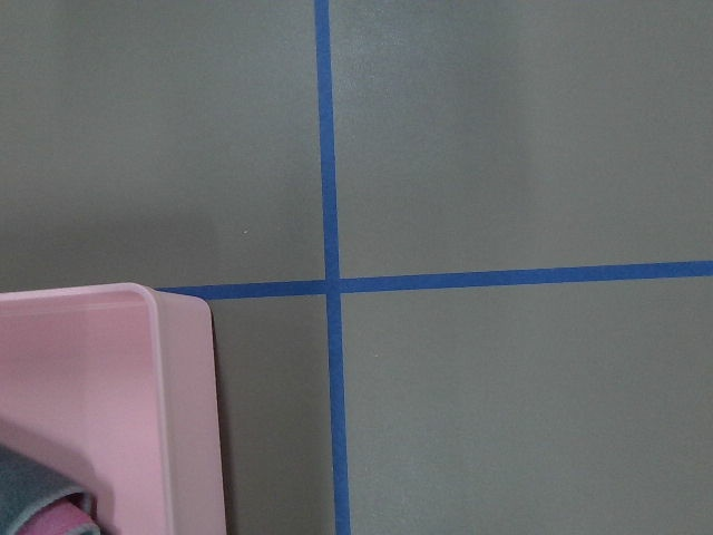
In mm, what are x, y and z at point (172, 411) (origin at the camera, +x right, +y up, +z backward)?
(-97, -77, -270)

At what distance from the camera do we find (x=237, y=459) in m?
0.361

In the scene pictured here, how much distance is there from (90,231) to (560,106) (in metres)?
0.345

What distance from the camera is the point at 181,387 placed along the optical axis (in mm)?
287

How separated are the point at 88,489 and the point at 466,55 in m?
0.408

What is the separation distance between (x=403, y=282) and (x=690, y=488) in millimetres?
234

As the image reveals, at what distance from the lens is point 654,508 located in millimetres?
341

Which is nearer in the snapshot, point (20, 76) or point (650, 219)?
point (650, 219)

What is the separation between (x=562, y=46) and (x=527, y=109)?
5.0 cm

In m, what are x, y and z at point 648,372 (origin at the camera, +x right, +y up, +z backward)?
(0.195, -0.072, -0.345)

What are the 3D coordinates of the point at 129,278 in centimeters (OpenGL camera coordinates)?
(-16.4, -0.9, -37.1)

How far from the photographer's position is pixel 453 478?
0.351 m

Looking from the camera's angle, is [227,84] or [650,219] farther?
[227,84]

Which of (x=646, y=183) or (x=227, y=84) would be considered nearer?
(x=646, y=183)

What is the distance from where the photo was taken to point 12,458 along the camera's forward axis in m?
0.354

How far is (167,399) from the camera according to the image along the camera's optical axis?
26.6 centimetres

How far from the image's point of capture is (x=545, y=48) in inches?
14.01

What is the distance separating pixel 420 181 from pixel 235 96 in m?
0.146

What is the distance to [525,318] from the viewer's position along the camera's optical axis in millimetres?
351

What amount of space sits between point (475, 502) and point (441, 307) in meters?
0.134

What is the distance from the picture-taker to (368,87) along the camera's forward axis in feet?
1.193
